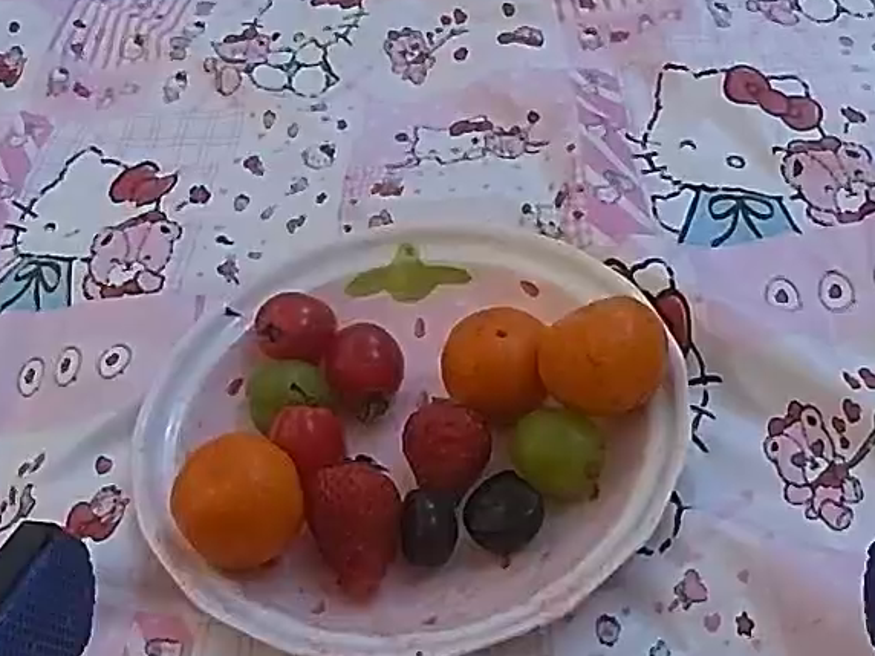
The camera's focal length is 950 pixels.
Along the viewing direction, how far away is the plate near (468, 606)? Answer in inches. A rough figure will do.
About 11 inches.
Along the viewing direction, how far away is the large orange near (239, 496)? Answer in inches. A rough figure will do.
About 11 inches.
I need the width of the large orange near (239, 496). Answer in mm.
About 43 millimetres.
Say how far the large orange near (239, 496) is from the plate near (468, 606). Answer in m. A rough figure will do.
About 0.08 metres.
